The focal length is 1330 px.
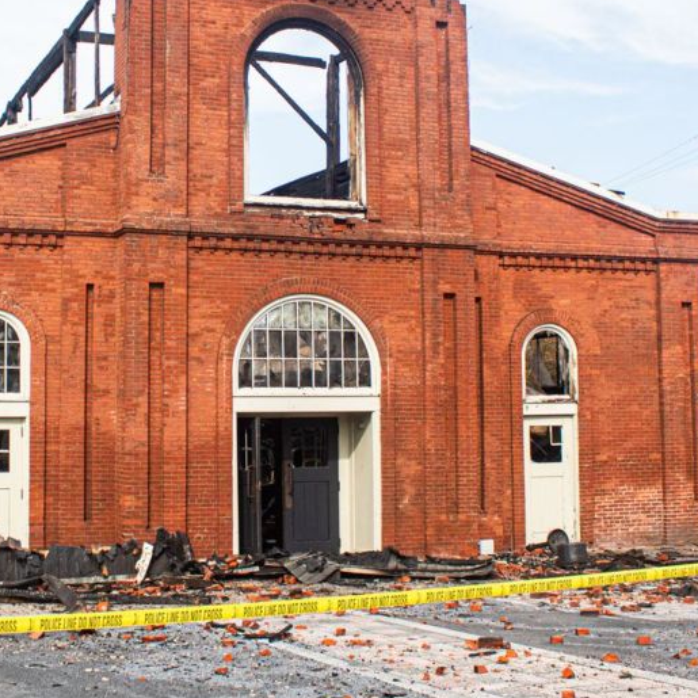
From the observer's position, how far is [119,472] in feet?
61.2

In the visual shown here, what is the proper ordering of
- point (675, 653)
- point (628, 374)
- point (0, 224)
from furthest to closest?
point (628, 374)
point (0, 224)
point (675, 653)

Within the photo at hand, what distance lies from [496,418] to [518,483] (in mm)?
1104

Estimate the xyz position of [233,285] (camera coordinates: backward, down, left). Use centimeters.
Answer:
(-1953, -93, 169)

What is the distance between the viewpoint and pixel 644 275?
2311cm

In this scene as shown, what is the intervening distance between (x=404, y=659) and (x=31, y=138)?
33.7 feet

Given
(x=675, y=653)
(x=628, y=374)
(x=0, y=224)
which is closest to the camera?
(x=675, y=653)

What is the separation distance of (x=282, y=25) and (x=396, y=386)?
582 centimetres

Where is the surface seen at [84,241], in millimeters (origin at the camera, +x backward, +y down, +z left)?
(-18962, -1538, 3802)

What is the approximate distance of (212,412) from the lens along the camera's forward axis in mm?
19236

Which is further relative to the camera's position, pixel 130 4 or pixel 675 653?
pixel 130 4

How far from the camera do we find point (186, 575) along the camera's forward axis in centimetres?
1779

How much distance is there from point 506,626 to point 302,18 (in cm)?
1043

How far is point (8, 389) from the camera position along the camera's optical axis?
18.6m

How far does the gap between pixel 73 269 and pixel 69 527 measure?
366cm

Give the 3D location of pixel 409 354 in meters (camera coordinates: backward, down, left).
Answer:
(-20.60, 0.08, -0.93)

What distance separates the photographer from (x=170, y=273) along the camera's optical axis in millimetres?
19025

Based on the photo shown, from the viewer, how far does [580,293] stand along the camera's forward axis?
22.4 meters

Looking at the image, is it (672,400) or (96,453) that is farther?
(672,400)

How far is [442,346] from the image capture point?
20.8 meters

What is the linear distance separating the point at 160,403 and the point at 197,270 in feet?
6.65

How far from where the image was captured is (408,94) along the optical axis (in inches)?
824
